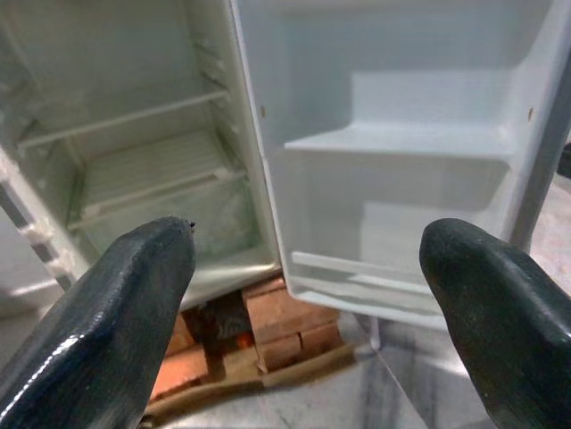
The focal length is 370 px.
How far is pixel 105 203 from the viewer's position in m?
0.725

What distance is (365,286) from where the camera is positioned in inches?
27.48

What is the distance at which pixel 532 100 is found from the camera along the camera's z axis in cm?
40.0

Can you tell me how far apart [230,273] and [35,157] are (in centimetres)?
46.0

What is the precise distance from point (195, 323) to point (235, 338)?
0.379 feet

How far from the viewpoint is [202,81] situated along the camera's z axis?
2.855 ft

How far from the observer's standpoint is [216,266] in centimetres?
88.9

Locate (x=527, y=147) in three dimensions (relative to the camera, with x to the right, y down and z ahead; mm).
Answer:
(279, -78, 416)

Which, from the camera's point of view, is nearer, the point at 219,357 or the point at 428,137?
the point at 428,137

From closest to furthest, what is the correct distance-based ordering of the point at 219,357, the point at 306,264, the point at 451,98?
the point at 451,98 → the point at 306,264 → the point at 219,357

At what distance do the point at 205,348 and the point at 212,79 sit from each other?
0.675m

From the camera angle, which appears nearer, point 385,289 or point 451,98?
point 451,98

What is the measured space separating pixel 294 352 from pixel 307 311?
0.121 m

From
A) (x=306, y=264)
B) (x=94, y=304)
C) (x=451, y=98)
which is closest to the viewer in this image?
(x=94, y=304)

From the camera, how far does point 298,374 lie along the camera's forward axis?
879 mm

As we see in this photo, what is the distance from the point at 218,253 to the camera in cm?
90.0

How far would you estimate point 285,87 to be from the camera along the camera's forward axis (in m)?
0.508

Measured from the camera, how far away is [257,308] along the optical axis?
0.847 metres

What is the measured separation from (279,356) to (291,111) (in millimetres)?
590

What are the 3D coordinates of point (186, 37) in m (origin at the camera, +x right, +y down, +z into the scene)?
(-0.236, -0.413, 0.839)

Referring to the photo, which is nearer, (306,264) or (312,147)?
(312,147)

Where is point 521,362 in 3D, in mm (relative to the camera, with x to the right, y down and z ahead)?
(41, 26, 63)

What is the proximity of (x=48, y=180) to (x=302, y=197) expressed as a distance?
1.599 ft
